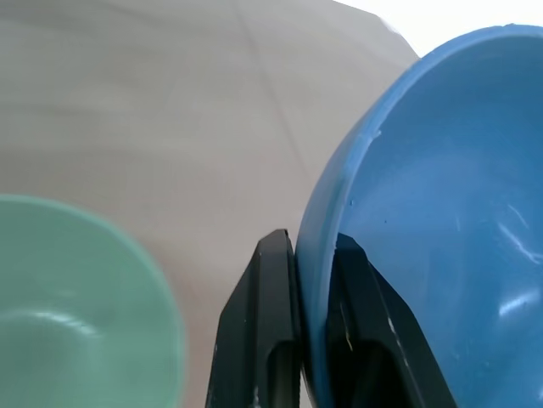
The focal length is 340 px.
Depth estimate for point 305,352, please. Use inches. That's 2.5 in.
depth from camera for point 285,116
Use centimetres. It's 36.1 cm away.
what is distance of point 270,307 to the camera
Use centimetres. That's 6.3 cm.
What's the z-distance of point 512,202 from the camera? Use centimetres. Around 13.6 cm.
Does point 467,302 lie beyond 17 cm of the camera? no
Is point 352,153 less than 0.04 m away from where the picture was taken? no
